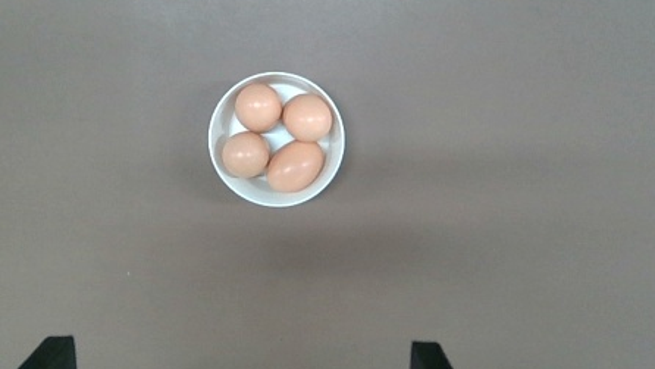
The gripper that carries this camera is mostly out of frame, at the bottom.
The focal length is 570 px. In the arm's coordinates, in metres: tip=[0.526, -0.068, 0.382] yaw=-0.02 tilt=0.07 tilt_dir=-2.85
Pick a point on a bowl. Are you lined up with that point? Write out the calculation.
Bowl: pixel (276, 140)
Going straight down, the gripper lands at: (295, 160)
Error right in the image: about -0.017 m
Error up in the image: about 0.014 m
Image right, in the arm's axes = (cos(yaw), sin(yaw)) = (cos(-0.02), sin(-0.02)) = (1.000, -0.020)
Image up, in the arm's axes = (-sin(yaw), cos(yaw)) = (0.020, 1.000)
Move = error right * image right + error up * image up = -0.017 * (1.000, -0.020) + 0.014 * (0.020, 1.000) = (-0.017, 0.014) m
New position = tip + move = (0.526, -0.068) + (-0.017, 0.014) = (0.509, -0.054) m
Distance to move = sqrt((-0.017)^2 + 0.014^2) = 0.022 m
Lined up (within 0.02 m)? 0.022 >= 0.02, so no
